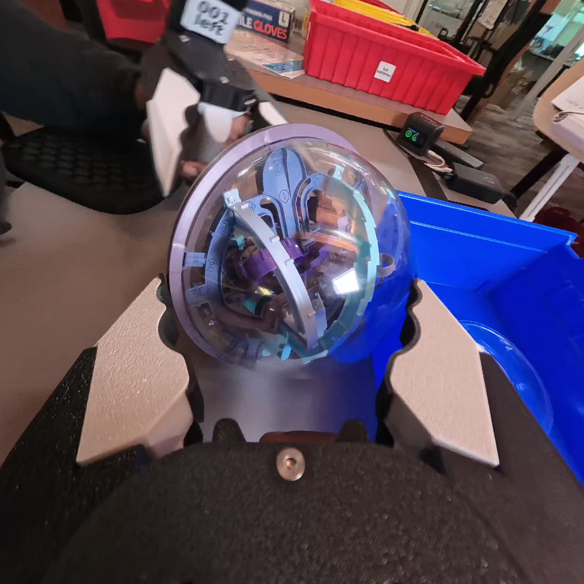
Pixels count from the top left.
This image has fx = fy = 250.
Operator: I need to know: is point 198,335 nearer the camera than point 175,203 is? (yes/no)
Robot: Yes.
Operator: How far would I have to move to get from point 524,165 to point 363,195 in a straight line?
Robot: Around 418.8 cm.
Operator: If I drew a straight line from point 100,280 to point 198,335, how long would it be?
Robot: Around 16.3 cm.
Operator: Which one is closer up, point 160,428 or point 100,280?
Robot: Point 160,428.
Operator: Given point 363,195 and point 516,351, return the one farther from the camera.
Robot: Point 516,351.
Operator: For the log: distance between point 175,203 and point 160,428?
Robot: Around 30.6 cm.
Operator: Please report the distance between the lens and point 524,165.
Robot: Around 292.8 cm.
